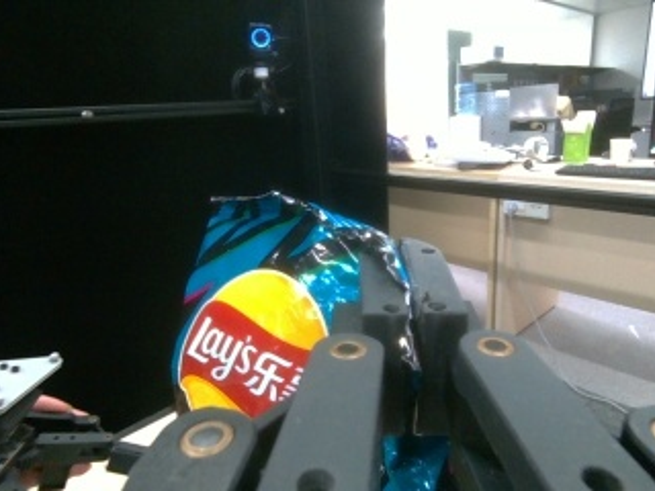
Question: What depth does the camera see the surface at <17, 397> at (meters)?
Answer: About 0.290 meters.

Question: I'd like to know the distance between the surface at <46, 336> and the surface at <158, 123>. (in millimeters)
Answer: Just about 630 millimeters.

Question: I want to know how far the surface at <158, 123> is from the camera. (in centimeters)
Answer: Approximately 126.2 centimeters.

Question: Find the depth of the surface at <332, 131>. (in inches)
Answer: Approximately 59.0 inches.

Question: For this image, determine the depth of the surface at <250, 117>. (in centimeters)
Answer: 143.0 centimeters or so.

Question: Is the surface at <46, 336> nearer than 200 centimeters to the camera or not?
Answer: yes

